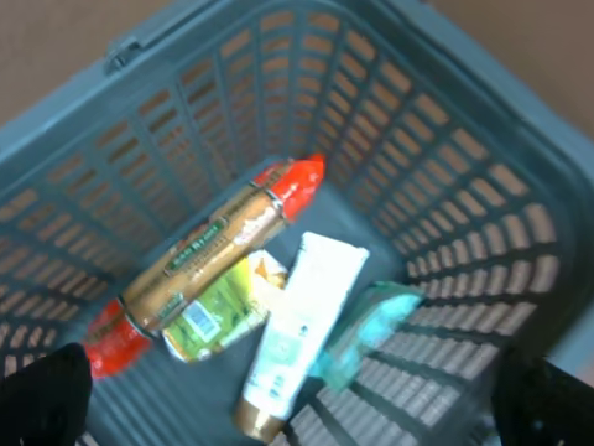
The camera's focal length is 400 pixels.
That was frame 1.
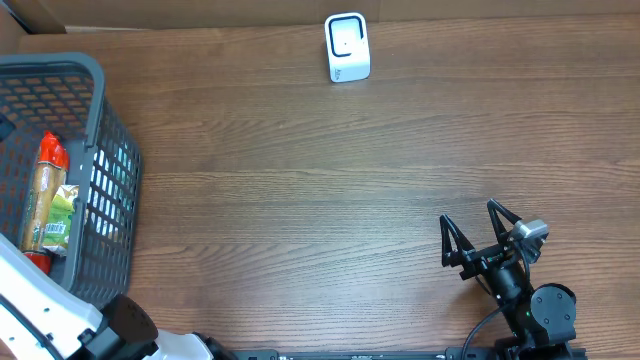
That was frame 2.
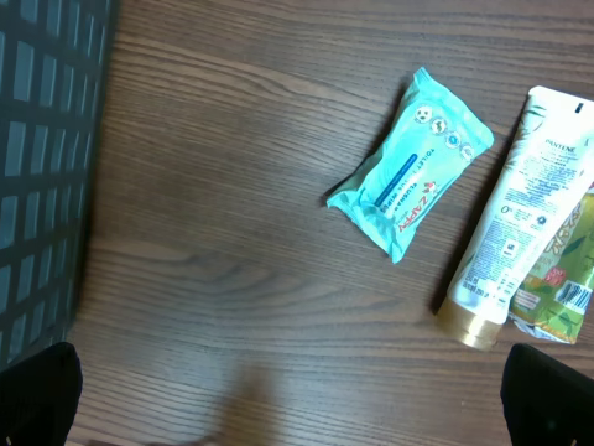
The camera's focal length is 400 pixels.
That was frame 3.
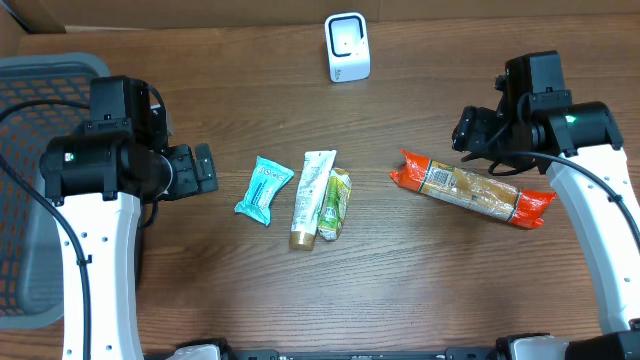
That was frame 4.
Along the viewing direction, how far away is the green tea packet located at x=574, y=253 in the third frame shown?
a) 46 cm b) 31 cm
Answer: b
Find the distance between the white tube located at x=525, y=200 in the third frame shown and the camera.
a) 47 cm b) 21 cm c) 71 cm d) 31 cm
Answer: d
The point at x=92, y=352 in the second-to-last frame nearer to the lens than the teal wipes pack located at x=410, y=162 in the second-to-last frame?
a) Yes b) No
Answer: b
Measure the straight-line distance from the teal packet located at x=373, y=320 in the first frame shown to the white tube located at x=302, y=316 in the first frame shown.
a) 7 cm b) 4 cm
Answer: a
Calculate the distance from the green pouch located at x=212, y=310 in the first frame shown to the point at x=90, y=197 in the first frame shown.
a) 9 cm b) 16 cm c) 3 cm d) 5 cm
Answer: b
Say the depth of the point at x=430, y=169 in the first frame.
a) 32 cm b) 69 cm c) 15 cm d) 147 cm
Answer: a
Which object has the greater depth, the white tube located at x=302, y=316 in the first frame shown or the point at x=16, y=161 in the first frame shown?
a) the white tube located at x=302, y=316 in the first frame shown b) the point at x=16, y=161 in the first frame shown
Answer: a
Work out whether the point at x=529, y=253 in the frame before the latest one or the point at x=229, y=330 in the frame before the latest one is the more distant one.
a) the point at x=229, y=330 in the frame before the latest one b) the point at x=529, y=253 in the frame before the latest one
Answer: a
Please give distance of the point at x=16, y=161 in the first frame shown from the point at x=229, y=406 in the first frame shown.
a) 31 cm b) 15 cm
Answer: a
